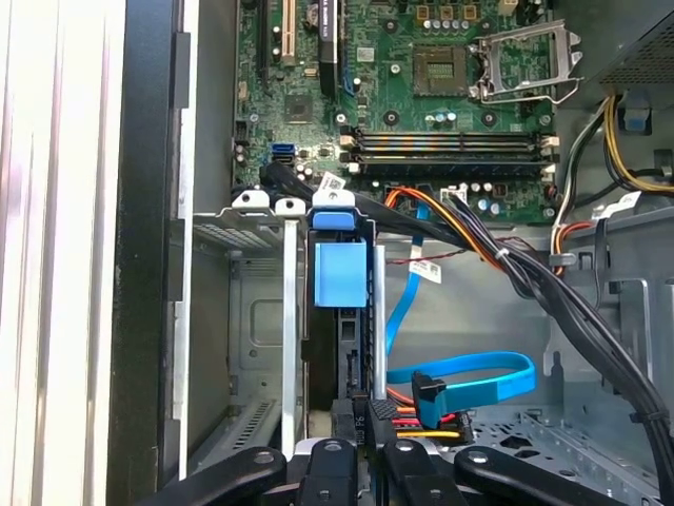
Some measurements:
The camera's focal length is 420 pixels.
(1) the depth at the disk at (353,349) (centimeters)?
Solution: 17.3 centimeters
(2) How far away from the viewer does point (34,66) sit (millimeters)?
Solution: 344 millimeters
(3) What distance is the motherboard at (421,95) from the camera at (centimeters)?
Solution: 31.9 centimeters
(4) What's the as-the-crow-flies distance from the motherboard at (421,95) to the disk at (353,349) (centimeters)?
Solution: 22.7 centimeters
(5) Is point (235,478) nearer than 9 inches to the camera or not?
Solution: yes
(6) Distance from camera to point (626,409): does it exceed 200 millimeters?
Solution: yes
